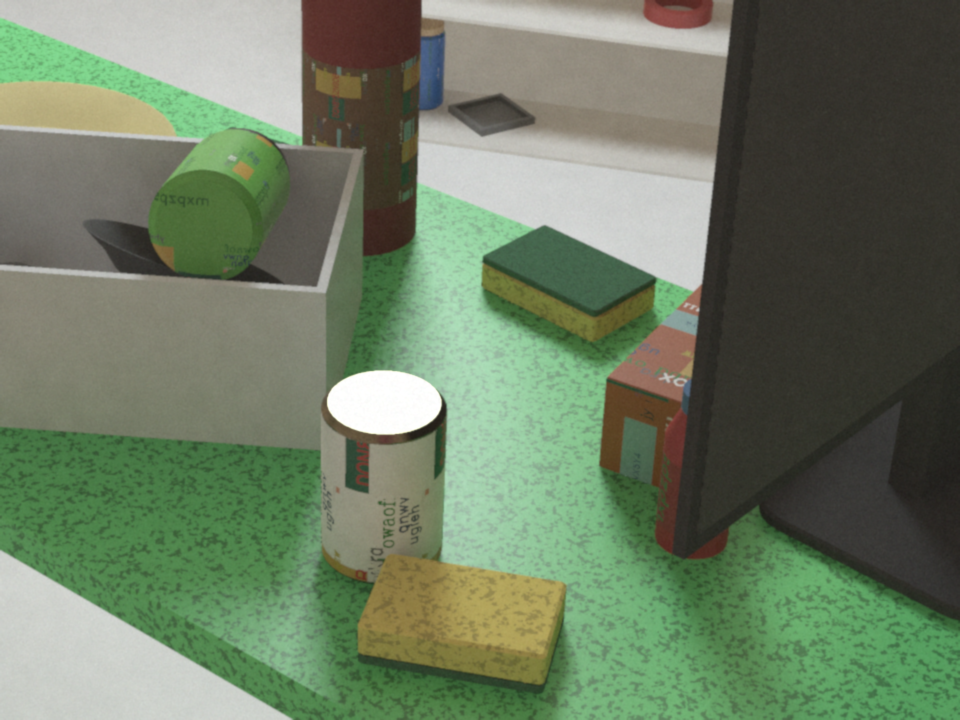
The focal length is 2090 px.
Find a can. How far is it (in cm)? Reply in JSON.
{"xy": [381, 472], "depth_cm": 120.7}
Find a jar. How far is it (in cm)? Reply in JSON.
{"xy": [220, 204], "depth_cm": 132.6}
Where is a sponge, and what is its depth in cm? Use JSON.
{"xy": [568, 282], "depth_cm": 151.5}
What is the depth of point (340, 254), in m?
1.38
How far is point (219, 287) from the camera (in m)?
1.31
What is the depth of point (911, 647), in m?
1.23
